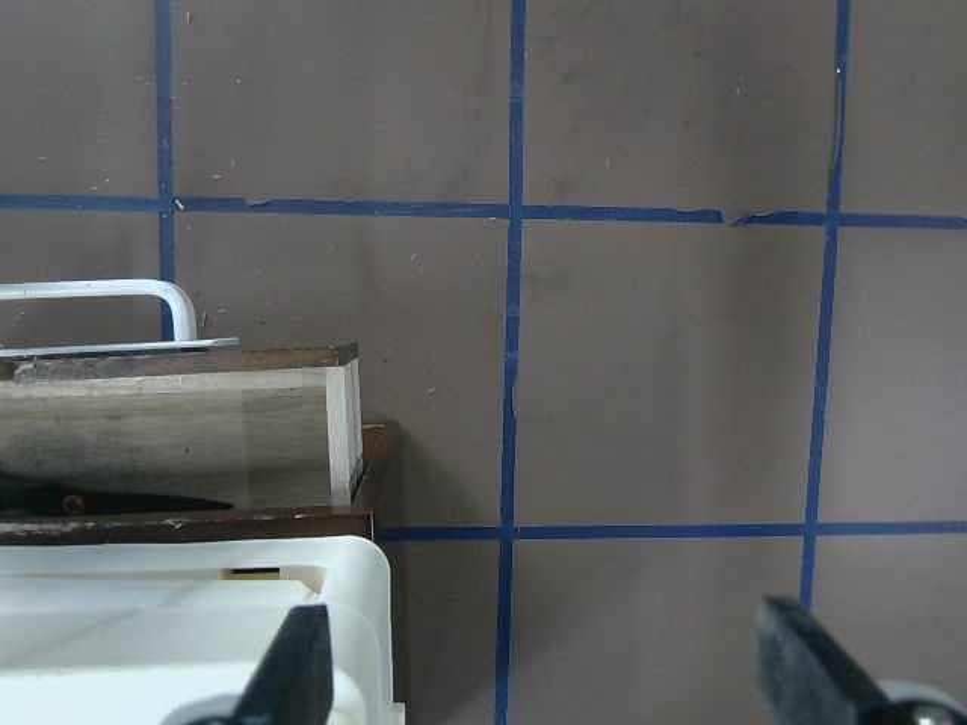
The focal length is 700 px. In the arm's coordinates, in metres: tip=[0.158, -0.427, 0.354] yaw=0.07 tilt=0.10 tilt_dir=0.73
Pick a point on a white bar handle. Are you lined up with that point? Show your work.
White bar handle: pixel (98, 287)
Where the gripper would land: (468, 423)
Error right in the picture ~ -0.255 m
Error up in the picture ~ 0.105 m
Picture right, in the arm's axes = (cos(yaw), sin(yaw)) = (cos(0.07), sin(0.07)) = (0.998, 0.070)
Picture up, in the arm's axes = (-sin(yaw), cos(yaw)) = (-0.070, 0.998)
Move = error right * picture right + error up * picture up = -0.255 * (0.998, 0.070) + 0.105 * (-0.070, 0.998) = (-0.262, 0.087) m
Goal = tip + move = (0.158, -0.427) + (-0.262, 0.087) = (-0.104, -0.340) m
Length of the move = sqrt((-0.262)**2 + 0.087**2) = 0.276 m
Lined up (within 0.02 m)? 0.276 >= 0.02, so no
